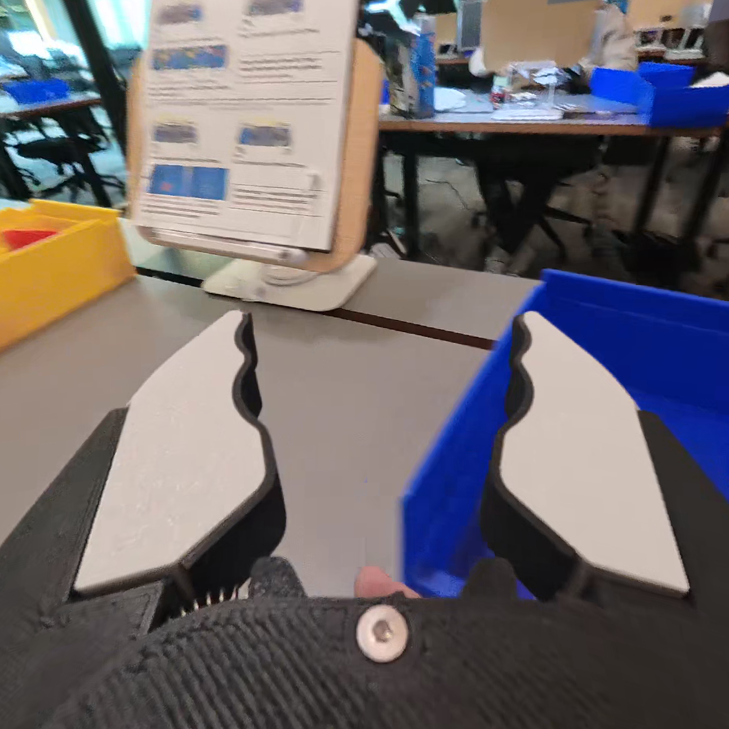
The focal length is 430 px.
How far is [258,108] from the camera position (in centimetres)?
45.7

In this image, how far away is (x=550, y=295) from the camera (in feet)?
1.30

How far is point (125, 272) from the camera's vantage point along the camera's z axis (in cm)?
66.4

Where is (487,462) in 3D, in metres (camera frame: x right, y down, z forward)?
(0.096, 0.074, 0.330)

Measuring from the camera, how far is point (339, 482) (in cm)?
35.6

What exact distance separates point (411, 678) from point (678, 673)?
0.03m

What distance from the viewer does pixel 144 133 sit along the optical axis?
52.8cm

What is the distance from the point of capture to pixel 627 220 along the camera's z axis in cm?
242.1

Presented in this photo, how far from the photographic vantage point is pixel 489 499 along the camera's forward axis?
76mm

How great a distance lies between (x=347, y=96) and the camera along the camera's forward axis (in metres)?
0.41

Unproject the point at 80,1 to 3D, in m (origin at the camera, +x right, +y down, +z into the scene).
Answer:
(-0.517, -0.666, 0.760)

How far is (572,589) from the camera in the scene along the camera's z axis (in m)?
0.06

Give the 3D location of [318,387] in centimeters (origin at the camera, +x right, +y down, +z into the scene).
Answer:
(-4.6, 2.1, 44.6)

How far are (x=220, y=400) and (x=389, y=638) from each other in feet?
0.18
